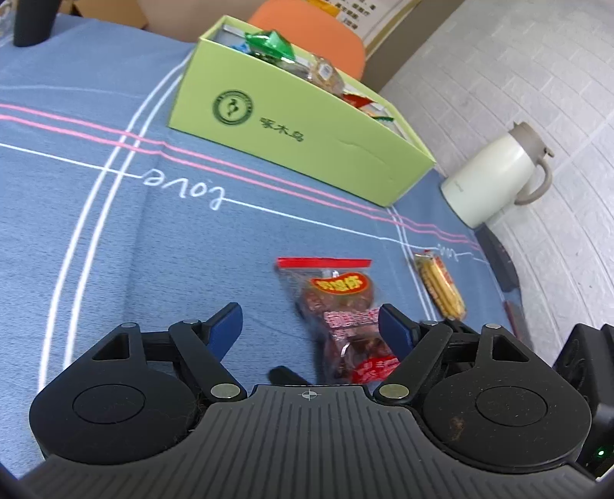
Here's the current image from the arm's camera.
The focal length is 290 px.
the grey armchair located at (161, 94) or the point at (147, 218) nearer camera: Grey armchair not visible.
green box visible: True.
